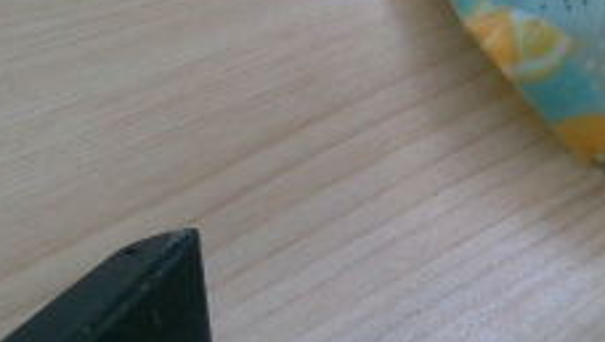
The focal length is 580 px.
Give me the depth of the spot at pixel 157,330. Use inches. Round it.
3 inches.
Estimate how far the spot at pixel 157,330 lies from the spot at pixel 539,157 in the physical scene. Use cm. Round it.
12 centimetres.
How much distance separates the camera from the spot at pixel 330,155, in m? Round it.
0.17 metres.
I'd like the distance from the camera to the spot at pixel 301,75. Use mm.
182 millimetres.
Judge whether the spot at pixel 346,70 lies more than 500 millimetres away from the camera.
No.
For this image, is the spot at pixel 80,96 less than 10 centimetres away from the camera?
No.
